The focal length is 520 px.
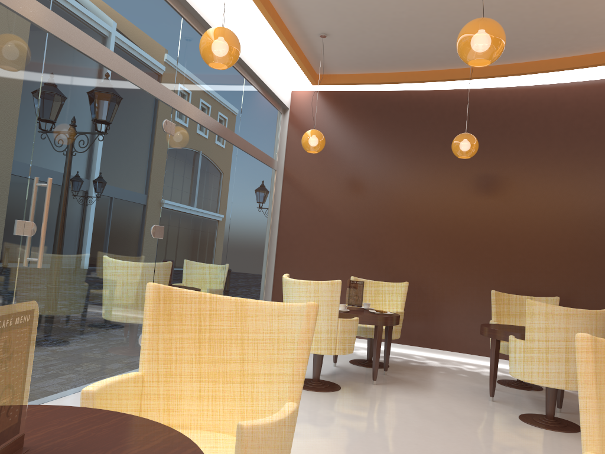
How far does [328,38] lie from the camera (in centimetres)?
667

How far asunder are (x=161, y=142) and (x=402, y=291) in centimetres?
333

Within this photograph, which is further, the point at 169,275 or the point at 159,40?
the point at 169,275

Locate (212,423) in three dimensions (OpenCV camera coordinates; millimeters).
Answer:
(-352, 773, 2062)

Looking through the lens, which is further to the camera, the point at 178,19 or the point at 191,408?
the point at 178,19

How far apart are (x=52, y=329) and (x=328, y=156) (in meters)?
5.15

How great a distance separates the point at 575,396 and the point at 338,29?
16.2ft

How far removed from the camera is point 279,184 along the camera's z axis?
815cm

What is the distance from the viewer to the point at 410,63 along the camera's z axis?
23.8 ft

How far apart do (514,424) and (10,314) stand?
4.17 meters

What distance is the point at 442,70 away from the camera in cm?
736

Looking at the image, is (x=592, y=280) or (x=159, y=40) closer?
(x=159, y=40)

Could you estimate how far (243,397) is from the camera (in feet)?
6.70

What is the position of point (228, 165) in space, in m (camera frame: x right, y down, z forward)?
(-0.90, -0.74, 6.38)

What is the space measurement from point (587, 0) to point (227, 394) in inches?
210

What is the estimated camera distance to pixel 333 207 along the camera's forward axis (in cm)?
793

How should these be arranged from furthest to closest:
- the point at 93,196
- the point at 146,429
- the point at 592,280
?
the point at 592,280
the point at 93,196
the point at 146,429

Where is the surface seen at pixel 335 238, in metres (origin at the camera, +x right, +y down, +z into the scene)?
(0.50, 0.17, 7.87)

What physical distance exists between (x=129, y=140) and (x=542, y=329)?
3684mm

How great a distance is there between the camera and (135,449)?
1240 mm

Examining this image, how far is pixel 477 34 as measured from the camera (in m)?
3.19

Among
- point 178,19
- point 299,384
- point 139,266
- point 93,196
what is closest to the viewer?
point 299,384

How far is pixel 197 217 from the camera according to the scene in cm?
569
